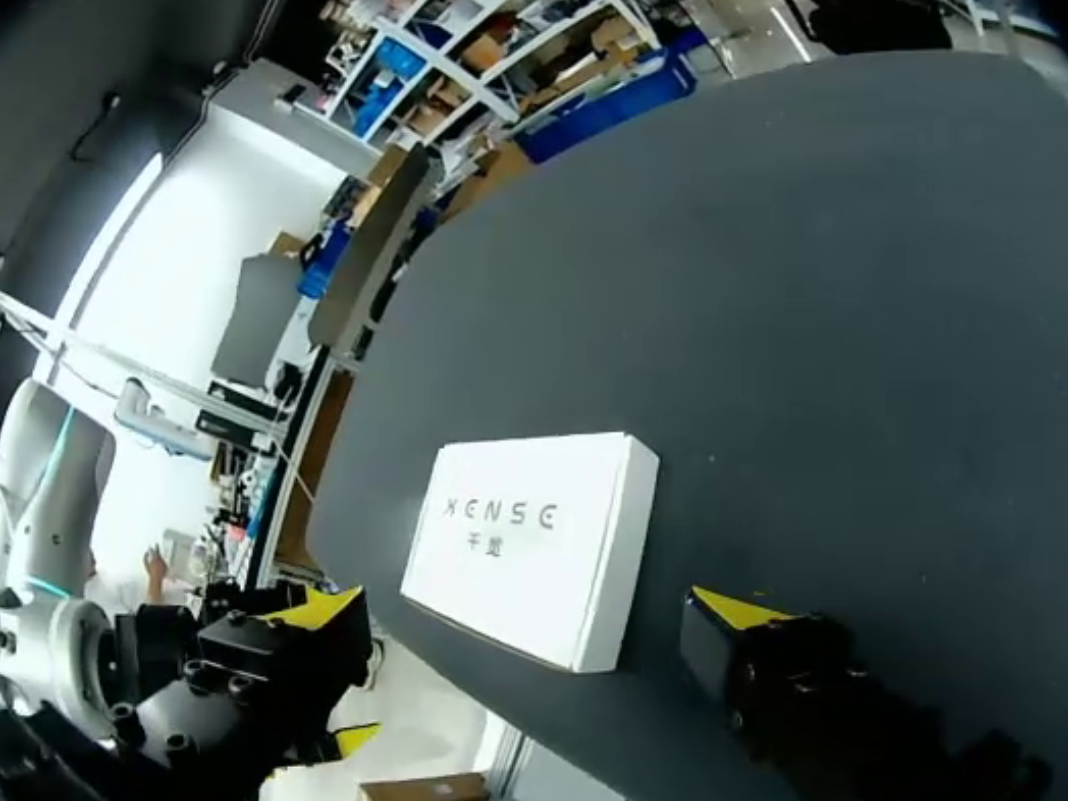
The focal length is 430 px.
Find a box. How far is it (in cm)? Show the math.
Pixel: (537, 543)
Edge pixels: (503, 645), (555, 437)
Apparent size = √((555 − 503)² + (645 − 437)²) = 214 px
Actual size ≈ 13.5 cm
Depth = focal length × actual size / apparent size = 430 × 13.5 / 214 = 27.1 cm
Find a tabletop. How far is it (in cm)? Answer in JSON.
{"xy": [852, 265], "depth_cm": 20.4}
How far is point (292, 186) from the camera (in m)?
2.73
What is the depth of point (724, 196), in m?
0.30
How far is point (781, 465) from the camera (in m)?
0.21
